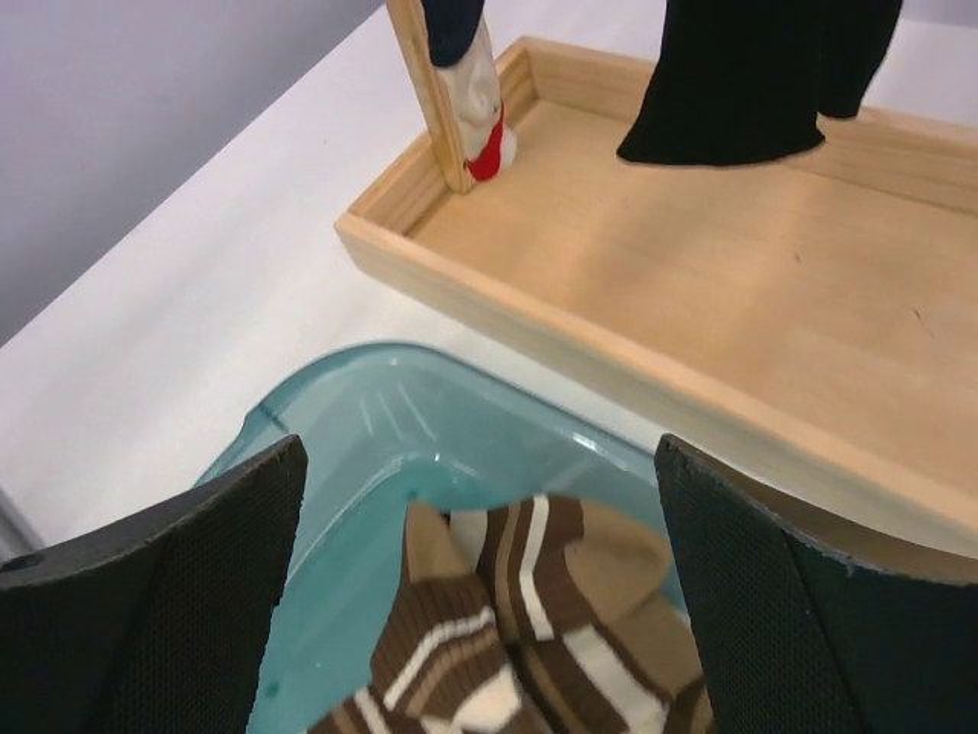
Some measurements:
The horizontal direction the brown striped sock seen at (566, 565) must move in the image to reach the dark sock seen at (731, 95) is right.
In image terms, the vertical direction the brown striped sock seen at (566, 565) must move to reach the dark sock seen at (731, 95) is up.
